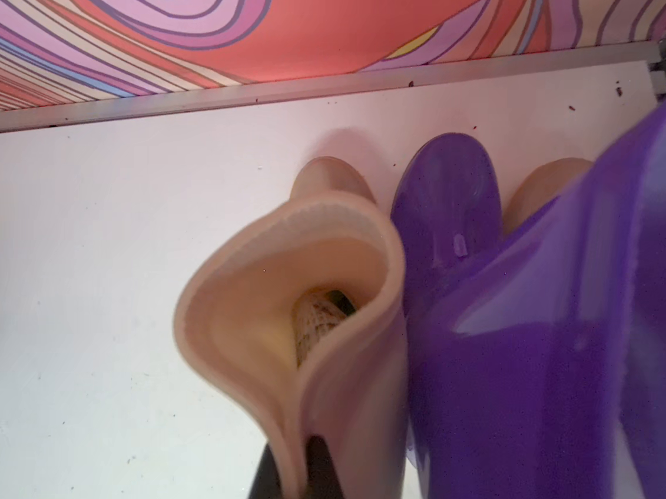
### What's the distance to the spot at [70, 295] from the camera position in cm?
35.7 cm

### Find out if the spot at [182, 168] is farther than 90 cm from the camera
No

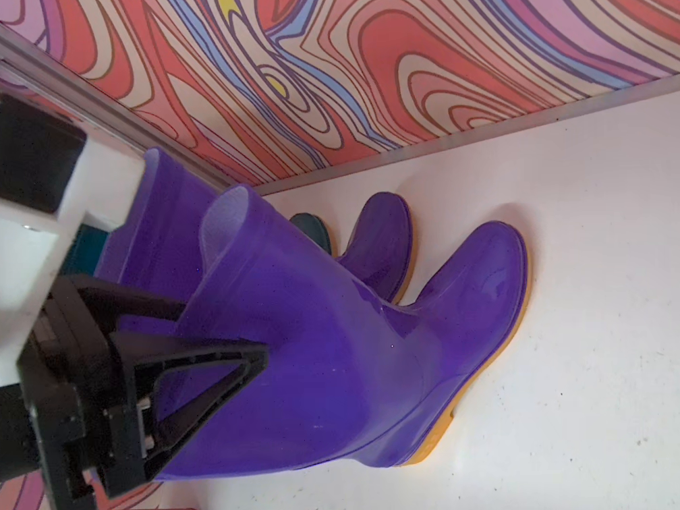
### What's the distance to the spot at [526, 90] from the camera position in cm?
49.1 cm

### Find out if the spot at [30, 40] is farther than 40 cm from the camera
Yes

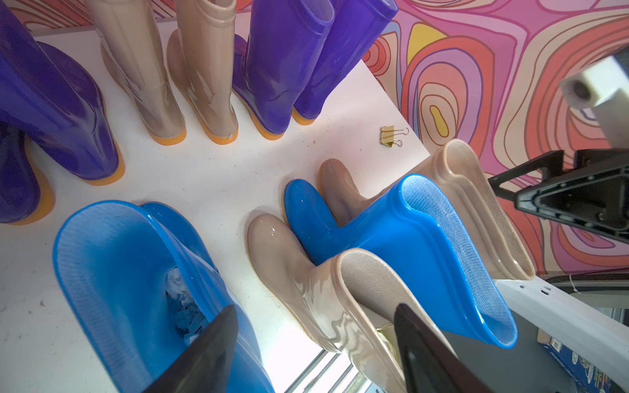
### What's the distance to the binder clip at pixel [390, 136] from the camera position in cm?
59.6 cm

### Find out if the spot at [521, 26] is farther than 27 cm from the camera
Yes

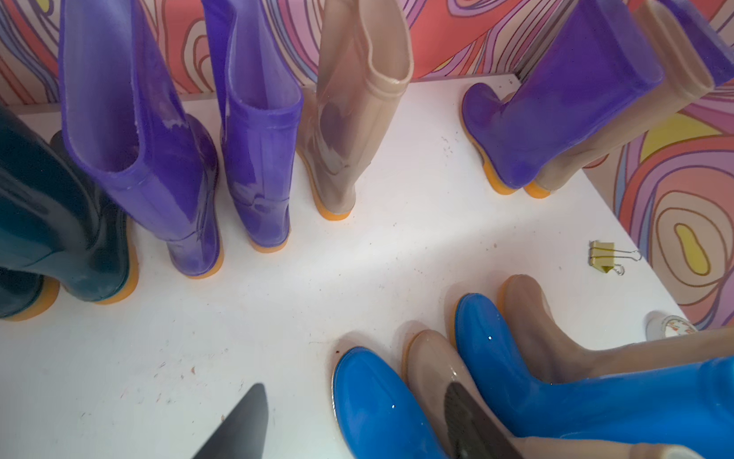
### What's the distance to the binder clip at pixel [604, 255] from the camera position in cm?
57.4 cm

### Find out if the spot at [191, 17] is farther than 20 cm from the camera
Yes

